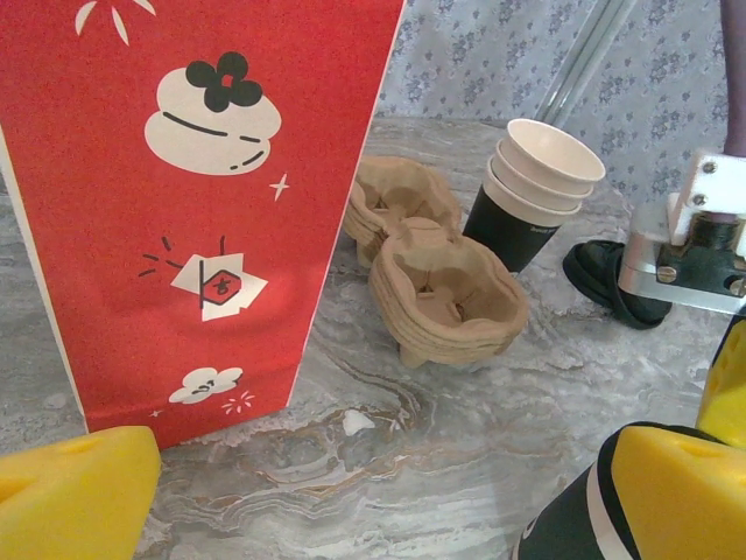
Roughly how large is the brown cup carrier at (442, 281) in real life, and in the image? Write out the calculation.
Physical size ≈ 12.4 cm
Opposite edges: (413, 217), (478, 360)
Size in pixels = √((478 - 413)² + (360 - 217)²) = 157 px
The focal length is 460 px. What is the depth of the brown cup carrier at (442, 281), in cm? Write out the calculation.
Distance from the camera = focal length × physical size / size in pixels = 460 × 12.4 / 157 = 36.3 cm
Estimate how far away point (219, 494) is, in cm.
25.3
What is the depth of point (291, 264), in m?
0.202
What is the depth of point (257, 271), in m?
0.195
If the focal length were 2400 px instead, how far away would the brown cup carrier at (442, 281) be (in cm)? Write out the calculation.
Distance from the camera = focal length × physical size / size in pixels = 2400 × 12.4 / 157 = 189.6 cm
